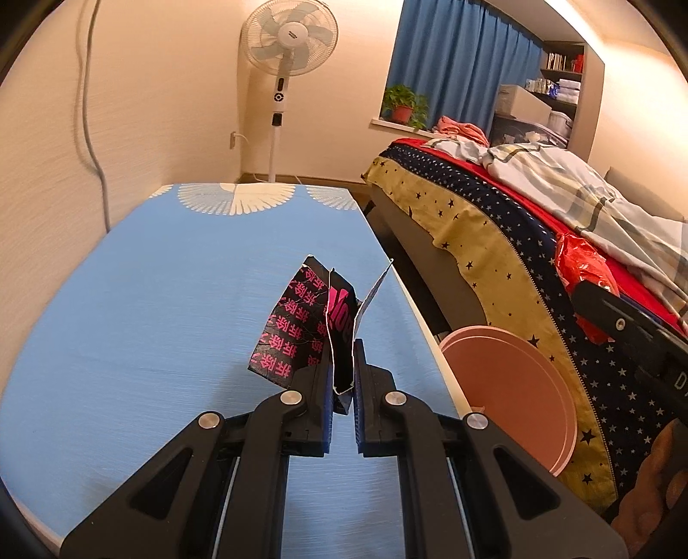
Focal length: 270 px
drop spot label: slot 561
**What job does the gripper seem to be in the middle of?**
It seems to be picking up a piece of used packaging, maybe to throw it away.

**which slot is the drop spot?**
Slot 561

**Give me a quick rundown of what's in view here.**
A gripper holds a crumpled piece of dark packaging over a blue table, with a bed, a pink round container and a standing fan in the room.

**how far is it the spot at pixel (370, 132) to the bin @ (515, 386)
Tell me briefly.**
Looks like 152.5 centimeters.

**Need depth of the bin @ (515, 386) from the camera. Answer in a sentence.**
I'd estimate 34.9 centimeters.

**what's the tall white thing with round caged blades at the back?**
A standing fan

